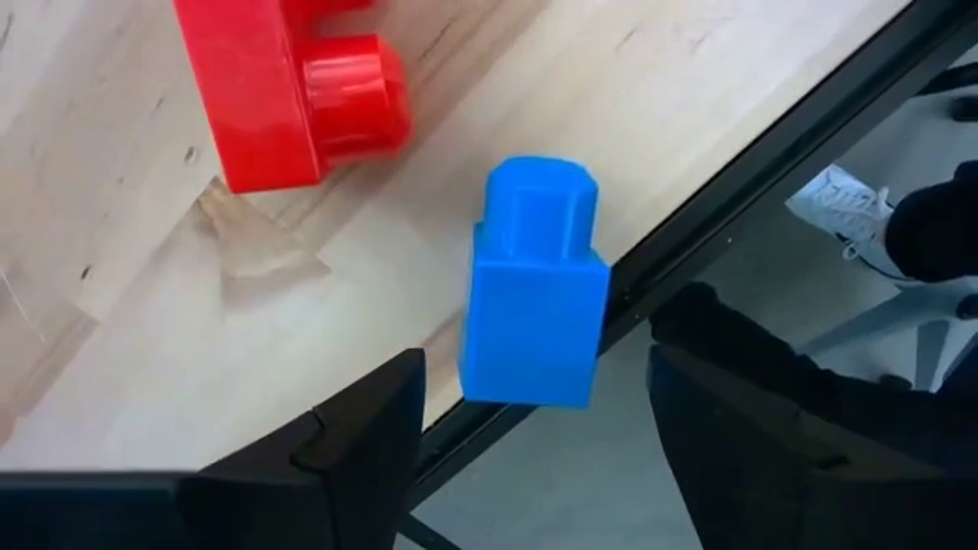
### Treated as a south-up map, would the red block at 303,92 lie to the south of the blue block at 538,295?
Yes

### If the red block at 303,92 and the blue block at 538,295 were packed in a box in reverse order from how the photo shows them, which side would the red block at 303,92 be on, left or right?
Right

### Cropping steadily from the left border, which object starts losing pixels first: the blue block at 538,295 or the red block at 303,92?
The red block

